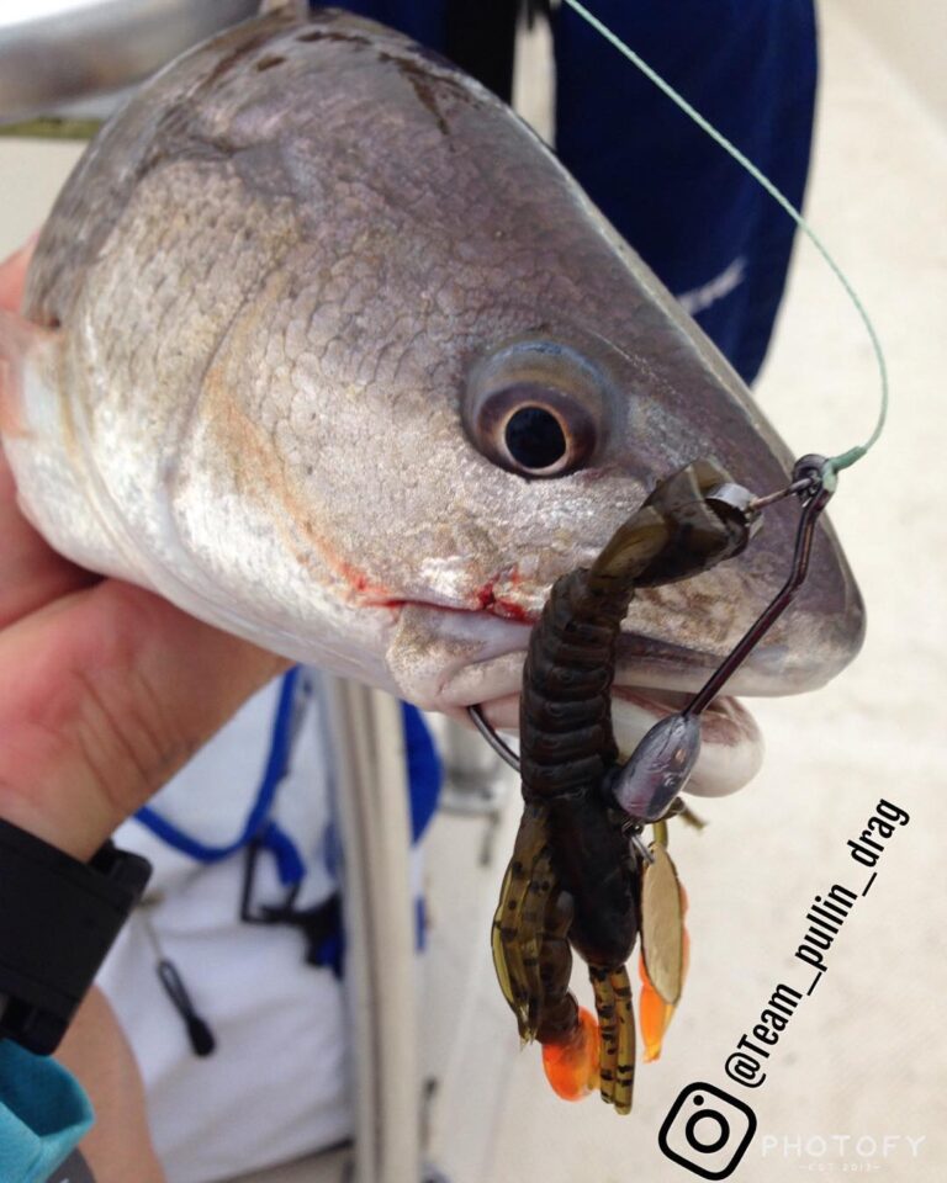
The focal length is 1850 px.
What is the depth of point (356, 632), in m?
0.27
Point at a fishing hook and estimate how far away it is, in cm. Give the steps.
Position in the image: (763, 622)
Edges: (514, 770), (830, 497)
Size in the image = √((830 − 514)² + (770 − 497)²) = 418 px
Physical size ≈ 5.1 cm
Depth = focal length × physical size ÷ size in the image = 1850 × 5.1 ÷ 418 = 22.6 cm
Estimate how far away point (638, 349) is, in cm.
26.0
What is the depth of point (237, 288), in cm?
28.4
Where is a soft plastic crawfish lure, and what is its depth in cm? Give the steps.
Position in the image: (609, 796)
Edges: (550, 1082), (698, 461)
Size in the image = √((698 − 550)² + (1082 − 461)²) = 638 px
Physical size ≈ 7.9 cm
Depth = focal length × physical size ÷ size in the image = 1850 × 7.9 ÷ 638 = 22.9 cm
